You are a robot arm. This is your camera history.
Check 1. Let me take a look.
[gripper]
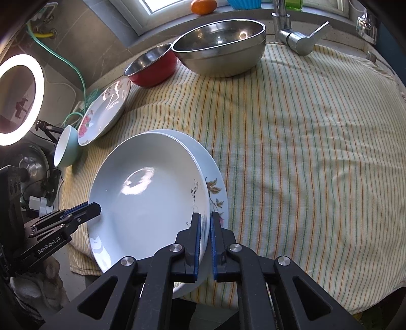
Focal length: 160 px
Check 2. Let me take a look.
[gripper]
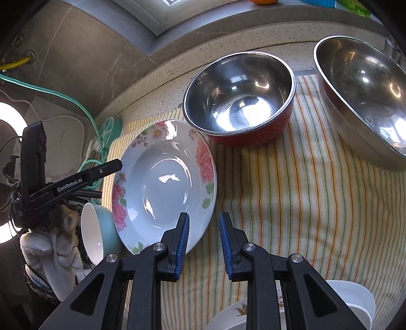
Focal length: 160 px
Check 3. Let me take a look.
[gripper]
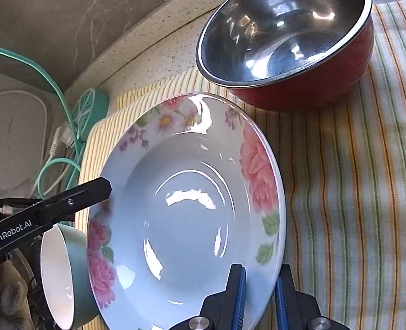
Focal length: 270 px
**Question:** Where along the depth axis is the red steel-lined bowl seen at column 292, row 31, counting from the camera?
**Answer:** 166 millimeters

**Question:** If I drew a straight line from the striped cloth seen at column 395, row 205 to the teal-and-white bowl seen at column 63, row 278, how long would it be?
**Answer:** 318 millimeters

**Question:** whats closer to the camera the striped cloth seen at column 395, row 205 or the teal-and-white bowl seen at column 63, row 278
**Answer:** the striped cloth

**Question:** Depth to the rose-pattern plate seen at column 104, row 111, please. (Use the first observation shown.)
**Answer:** 304 millimeters

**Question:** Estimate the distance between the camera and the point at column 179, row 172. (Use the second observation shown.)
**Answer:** 194 millimeters

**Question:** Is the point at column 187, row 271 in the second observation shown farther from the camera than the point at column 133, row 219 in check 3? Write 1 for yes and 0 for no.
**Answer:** 0

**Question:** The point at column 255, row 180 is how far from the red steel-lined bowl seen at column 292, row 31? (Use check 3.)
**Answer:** 114 millimeters

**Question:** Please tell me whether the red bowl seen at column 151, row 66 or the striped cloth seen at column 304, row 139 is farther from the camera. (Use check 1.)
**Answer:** the red bowl

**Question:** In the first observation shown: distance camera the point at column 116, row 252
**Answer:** 160 millimeters

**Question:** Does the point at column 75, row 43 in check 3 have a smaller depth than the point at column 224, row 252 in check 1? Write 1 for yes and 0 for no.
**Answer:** 0

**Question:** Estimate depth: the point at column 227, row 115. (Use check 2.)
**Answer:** 164 millimeters

